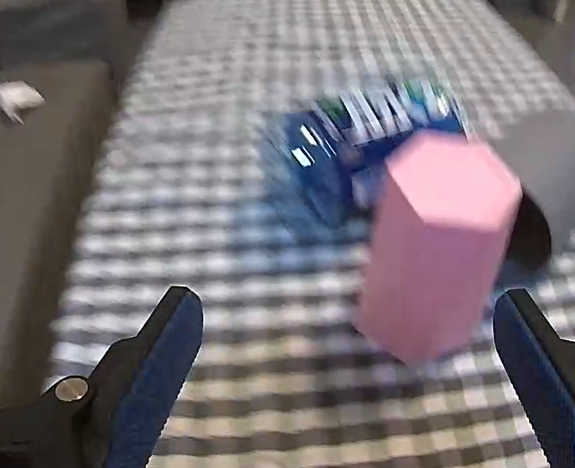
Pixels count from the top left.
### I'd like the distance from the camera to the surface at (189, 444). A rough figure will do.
about 20 centimeters

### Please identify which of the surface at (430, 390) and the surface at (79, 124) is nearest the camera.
the surface at (430, 390)

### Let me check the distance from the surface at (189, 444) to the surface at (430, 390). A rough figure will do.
about 11 centimeters

